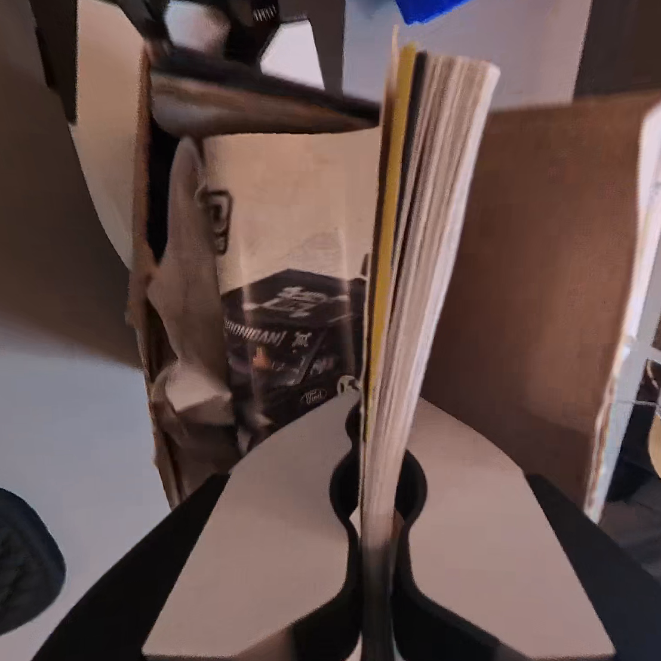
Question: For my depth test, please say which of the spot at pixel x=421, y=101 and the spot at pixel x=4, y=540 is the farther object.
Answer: I'd go with the spot at pixel x=4, y=540.

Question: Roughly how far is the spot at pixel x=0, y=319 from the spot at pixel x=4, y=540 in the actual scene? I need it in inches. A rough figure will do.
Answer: approx 6 inches

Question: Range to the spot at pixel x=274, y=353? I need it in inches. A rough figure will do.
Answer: I'd say 6 inches.

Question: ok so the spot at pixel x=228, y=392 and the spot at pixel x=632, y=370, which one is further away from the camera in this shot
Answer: The spot at pixel x=632, y=370 sits farther back.

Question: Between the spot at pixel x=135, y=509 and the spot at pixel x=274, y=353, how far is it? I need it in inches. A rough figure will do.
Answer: That's roughly 13 inches.

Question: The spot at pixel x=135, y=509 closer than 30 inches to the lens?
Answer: Yes

